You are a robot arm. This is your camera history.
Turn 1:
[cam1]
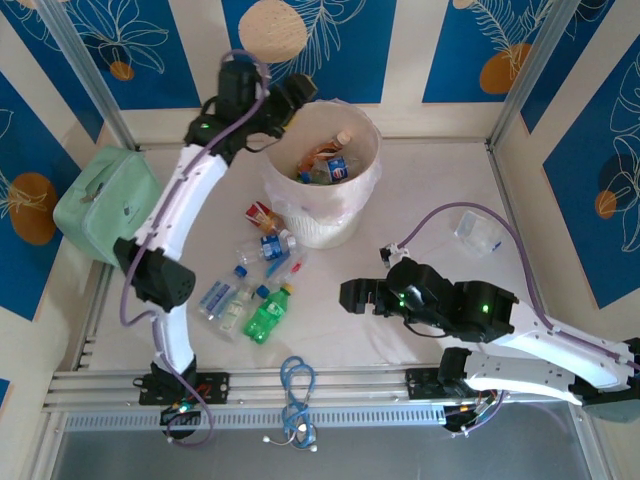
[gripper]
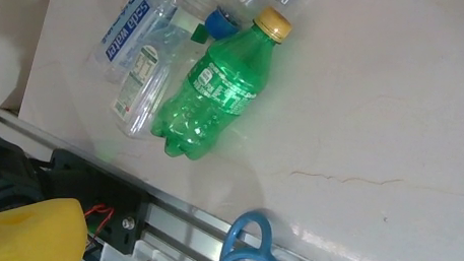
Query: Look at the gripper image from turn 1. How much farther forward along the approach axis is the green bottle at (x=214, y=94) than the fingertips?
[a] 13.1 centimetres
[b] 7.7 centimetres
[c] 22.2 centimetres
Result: c
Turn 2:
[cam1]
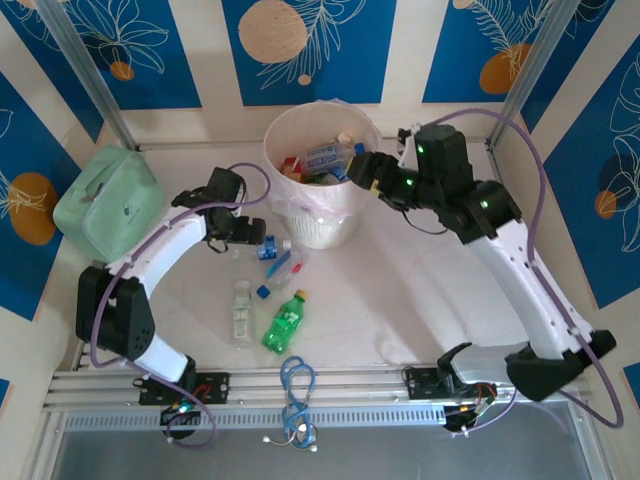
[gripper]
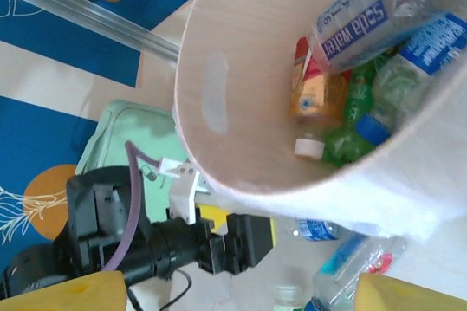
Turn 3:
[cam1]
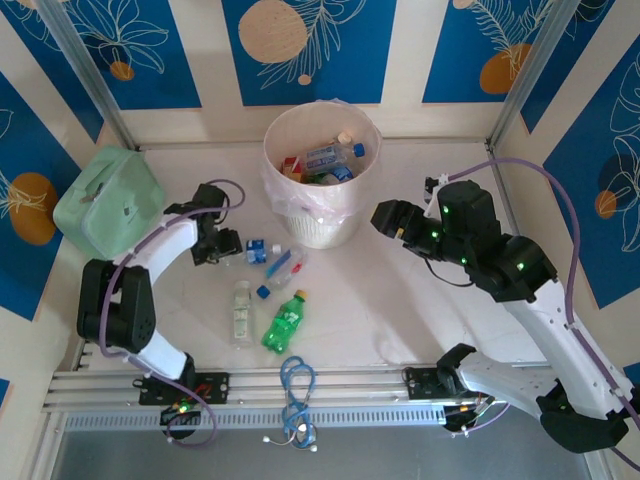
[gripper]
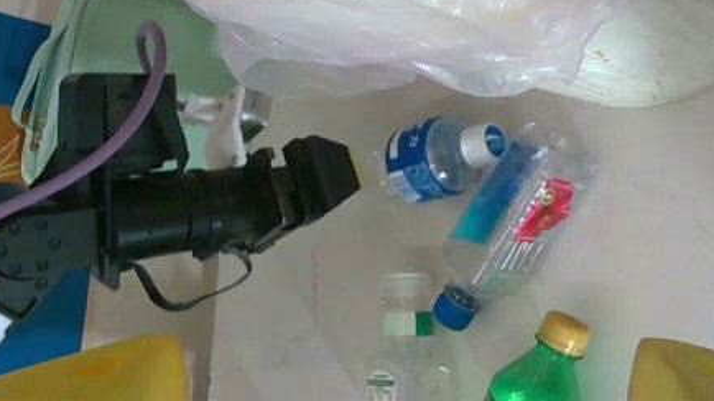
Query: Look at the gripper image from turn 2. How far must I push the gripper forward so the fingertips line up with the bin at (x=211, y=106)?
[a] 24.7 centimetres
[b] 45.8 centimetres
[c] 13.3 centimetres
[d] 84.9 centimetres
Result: a
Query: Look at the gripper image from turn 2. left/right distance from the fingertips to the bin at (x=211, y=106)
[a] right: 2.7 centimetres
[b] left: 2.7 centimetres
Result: b
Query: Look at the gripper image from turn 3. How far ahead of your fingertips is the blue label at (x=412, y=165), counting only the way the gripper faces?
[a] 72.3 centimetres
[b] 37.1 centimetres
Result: b
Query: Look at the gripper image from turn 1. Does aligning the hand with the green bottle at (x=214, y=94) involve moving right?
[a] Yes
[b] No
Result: b
